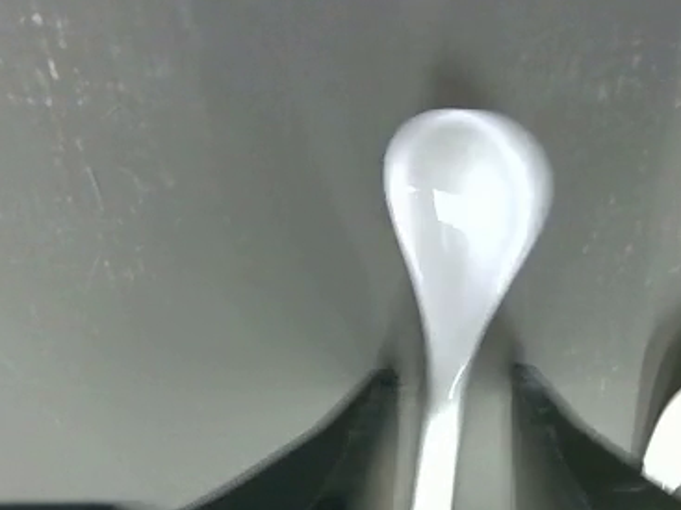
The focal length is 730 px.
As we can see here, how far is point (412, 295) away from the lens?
0.448 ft

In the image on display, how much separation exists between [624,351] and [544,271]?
0.027 metres

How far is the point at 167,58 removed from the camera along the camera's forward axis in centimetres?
11.7

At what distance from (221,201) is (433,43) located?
4.5 centimetres

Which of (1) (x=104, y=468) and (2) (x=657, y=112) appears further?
(1) (x=104, y=468)

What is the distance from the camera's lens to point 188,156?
12.5cm

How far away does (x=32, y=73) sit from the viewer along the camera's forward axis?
0.120 meters

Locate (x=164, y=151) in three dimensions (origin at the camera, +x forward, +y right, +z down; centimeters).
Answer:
(12.5, -2.8, -1.7)

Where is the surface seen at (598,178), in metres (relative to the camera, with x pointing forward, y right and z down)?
(0.121, 0.044, -0.013)

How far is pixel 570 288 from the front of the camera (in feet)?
0.436

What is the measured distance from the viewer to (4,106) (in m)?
0.123

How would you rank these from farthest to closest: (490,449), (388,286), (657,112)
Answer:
(490,449) → (388,286) → (657,112)

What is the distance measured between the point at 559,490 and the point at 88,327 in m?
0.099

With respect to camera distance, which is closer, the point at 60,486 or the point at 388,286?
the point at 388,286

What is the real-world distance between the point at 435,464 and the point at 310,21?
0.095 meters

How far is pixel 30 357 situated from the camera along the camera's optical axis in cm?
15.1

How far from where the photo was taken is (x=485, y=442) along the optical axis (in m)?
0.156
